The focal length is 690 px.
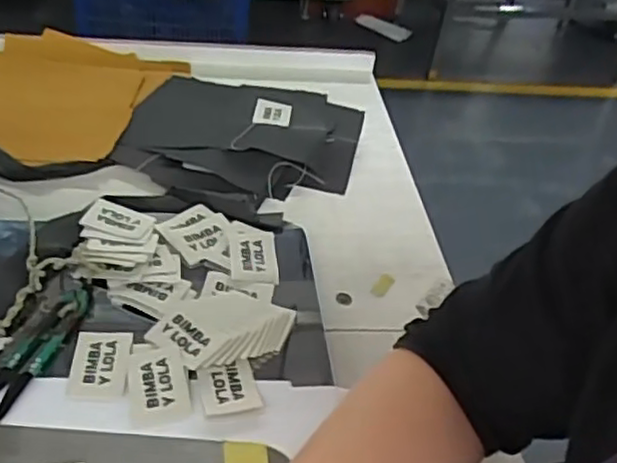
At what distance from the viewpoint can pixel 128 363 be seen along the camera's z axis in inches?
16.71

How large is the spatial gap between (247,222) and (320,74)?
0.305 metres

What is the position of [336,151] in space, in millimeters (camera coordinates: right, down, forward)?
(26, -76, 658)

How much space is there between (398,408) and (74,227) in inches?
10.87

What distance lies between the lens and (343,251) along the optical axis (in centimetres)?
56.1

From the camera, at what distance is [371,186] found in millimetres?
638

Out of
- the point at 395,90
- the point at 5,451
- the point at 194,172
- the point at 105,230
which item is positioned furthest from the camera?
the point at 395,90

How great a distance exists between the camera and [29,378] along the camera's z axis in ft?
1.330

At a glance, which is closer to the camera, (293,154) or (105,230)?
(105,230)

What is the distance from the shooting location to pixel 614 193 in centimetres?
28.4

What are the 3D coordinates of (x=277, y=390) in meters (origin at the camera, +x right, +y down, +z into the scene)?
(-0.020, 0.098, 0.432)

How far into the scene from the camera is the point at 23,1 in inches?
91.39

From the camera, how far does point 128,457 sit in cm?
38.7

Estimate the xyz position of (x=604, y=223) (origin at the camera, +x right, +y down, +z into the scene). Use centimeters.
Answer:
(11.7, -0.3, 28.5)

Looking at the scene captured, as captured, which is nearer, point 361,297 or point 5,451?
point 5,451

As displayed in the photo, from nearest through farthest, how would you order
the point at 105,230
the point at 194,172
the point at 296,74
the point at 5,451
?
1. the point at 5,451
2. the point at 105,230
3. the point at 194,172
4. the point at 296,74

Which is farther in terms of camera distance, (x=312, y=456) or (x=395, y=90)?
(x=395, y=90)

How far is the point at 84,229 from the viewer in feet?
1.631

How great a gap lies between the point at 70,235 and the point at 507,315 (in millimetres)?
313

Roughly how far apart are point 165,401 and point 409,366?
5.69 inches

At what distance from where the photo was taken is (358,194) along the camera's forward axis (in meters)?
0.626

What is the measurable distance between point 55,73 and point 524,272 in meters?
0.523

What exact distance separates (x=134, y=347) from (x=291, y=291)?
0.137 metres
